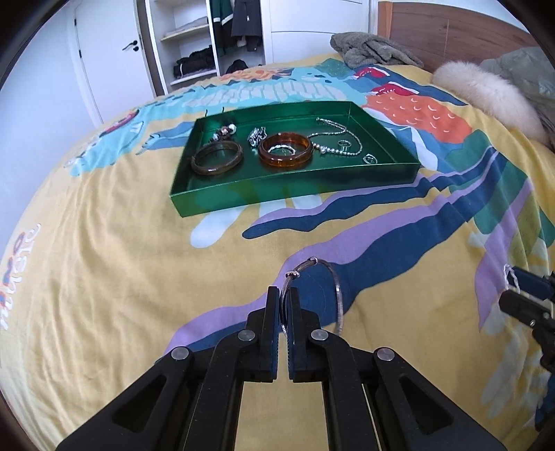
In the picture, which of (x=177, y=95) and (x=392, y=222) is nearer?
(x=392, y=222)

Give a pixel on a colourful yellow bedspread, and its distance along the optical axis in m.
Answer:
[104, 278], 0.182 m

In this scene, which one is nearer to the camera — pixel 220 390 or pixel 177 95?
pixel 220 390

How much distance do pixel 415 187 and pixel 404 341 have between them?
194mm

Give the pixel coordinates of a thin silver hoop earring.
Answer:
(338, 295)

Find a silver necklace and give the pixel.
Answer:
(344, 129)

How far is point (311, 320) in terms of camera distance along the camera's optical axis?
92mm

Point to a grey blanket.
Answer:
[375,50]

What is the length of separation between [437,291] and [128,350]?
295 mm

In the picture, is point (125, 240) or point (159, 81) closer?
point (125, 240)

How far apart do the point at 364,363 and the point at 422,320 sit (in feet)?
0.39

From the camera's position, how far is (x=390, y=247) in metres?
0.19

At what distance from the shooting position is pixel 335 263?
184 mm

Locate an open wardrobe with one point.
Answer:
[208, 42]

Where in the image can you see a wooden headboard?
[450, 31]

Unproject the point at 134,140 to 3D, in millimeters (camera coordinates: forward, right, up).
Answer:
(385, -354, 230)

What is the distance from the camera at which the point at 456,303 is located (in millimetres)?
145

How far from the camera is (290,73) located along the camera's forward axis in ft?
2.09

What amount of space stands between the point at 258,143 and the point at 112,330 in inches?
12.15

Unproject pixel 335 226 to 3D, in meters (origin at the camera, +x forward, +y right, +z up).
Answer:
(0.207, 0.053, 0.010)

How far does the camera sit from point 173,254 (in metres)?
0.20

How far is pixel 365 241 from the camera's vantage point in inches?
7.70

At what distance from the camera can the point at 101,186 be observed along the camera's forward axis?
28.2 cm
